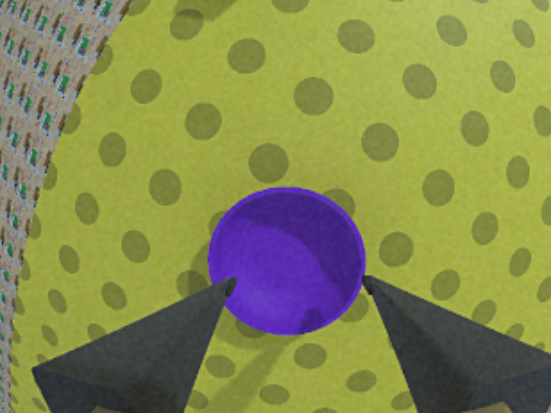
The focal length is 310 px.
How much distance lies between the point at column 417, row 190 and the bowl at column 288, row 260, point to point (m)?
Close to 0.098 m.
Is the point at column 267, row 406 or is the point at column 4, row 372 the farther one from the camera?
The point at column 4, row 372 is the more distant one.
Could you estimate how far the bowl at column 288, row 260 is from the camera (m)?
About 0.201 m.
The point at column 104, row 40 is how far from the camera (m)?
Somewhere near 1.083 m.
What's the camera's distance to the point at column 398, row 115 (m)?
The point at column 398, row 115 sits about 0.184 m away.
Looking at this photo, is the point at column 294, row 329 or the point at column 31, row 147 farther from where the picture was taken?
The point at column 31, row 147 is the more distant one.
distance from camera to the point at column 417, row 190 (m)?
Somewhere near 0.191 m.
